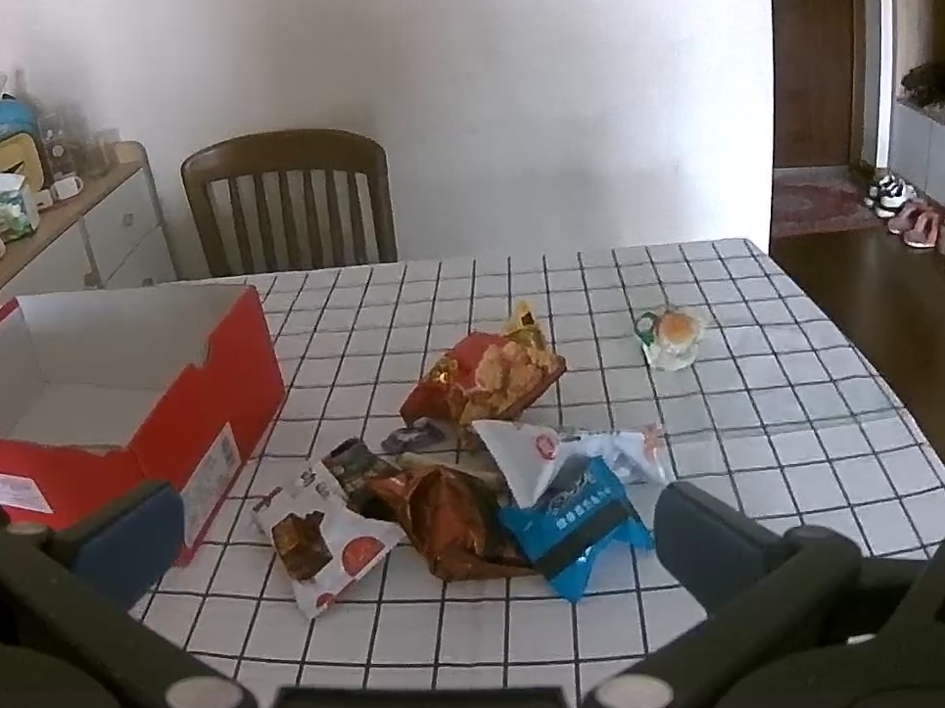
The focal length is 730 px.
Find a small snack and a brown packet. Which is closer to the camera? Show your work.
Small snack: at (674, 331), depth ≈ 55.8 cm
Brown packet: at (458, 517), depth ≈ 39.1 cm
Depths: 39.1 < 55.8
Closer: brown packet
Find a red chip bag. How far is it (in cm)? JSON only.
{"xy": [488, 380], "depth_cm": 49.4}
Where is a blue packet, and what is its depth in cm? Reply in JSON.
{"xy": [571, 522], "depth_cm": 38.2}
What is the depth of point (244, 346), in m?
0.536
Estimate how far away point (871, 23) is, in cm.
239.6
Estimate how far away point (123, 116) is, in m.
1.350
